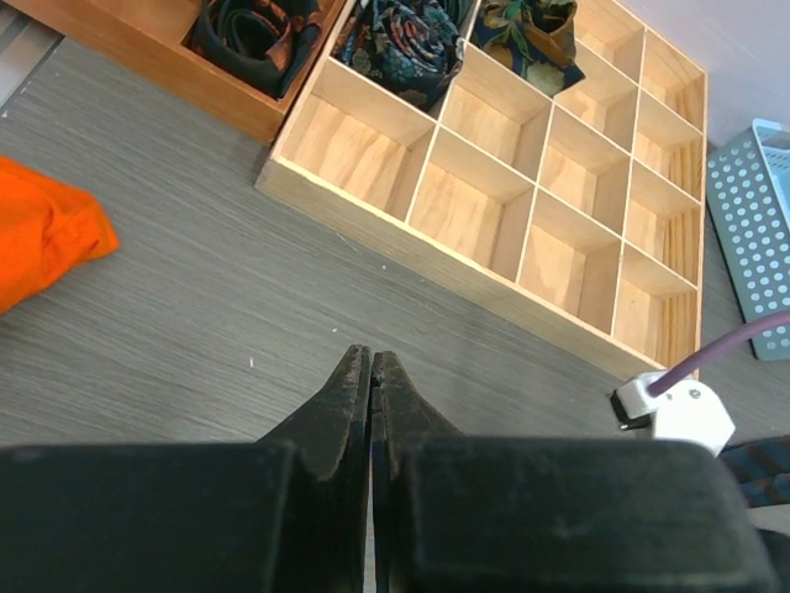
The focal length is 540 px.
Give me the fingertip distance to the light wooden tray at pixel 528,194. No need to be exact.
0.38 meters.
